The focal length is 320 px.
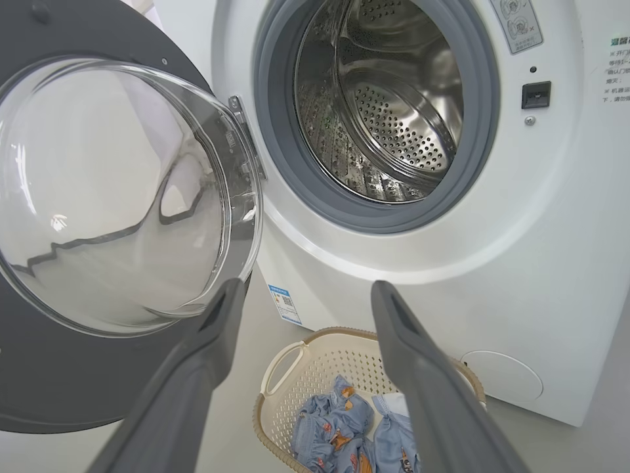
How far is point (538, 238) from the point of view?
1.088 feet

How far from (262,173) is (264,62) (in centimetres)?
17.1

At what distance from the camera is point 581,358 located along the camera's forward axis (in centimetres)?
37.5

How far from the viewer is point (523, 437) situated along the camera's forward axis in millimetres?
462

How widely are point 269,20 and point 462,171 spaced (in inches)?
11.20

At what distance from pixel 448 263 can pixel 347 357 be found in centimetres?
24.7

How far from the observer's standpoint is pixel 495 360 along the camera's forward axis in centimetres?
45.3

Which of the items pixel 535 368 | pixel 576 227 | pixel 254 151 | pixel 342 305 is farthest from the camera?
pixel 342 305

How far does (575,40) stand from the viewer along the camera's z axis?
24.4cm

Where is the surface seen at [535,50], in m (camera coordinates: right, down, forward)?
(0.177, -0.150, 0.266)

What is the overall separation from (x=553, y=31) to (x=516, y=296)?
0.265 meters

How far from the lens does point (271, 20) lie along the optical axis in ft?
1.256

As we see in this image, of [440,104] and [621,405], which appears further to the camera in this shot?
[440,104]

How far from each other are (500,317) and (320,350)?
10.96 inches

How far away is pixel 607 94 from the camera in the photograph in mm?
244

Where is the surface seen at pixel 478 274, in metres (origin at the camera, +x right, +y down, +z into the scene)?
(0.191, 0.046, 0.396)

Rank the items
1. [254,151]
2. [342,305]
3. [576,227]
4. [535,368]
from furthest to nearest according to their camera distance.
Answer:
[342,305] → [254,151] → [535,368] → [576,227]

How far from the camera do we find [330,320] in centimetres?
64.7

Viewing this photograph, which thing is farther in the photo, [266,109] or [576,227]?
[266,109]

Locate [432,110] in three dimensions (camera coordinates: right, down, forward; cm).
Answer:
(22.5, -24.3, 64.1)

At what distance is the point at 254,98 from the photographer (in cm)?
46.0

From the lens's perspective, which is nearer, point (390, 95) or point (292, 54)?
point (292, 54)

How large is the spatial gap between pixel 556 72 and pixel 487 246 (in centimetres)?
18.4
